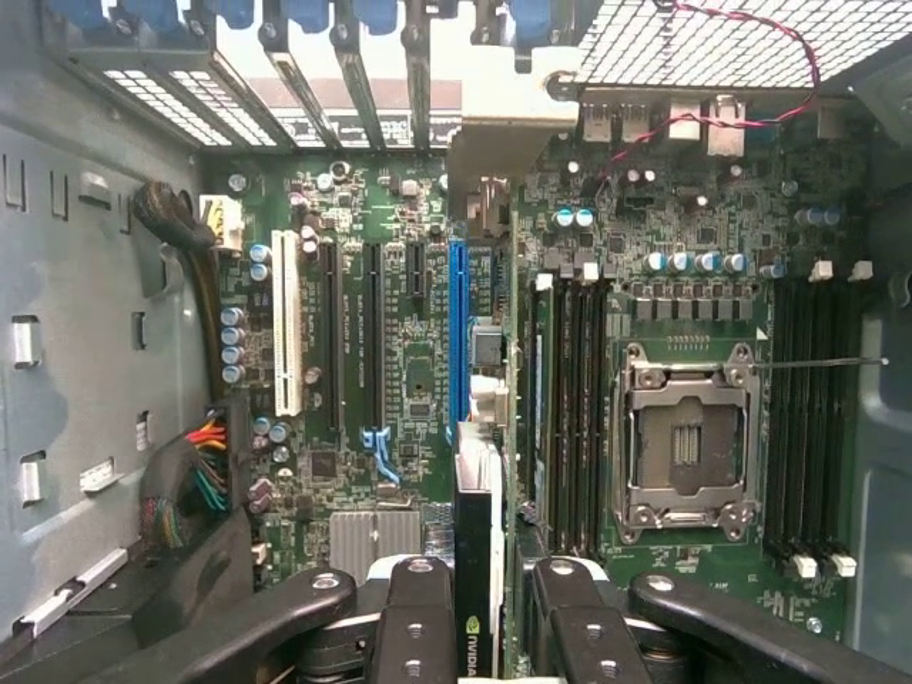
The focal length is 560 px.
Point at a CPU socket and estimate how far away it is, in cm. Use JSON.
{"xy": [686, 419], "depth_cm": 28.2}
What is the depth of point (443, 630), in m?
0.084
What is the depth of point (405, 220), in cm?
27.1
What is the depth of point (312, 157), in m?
0.268
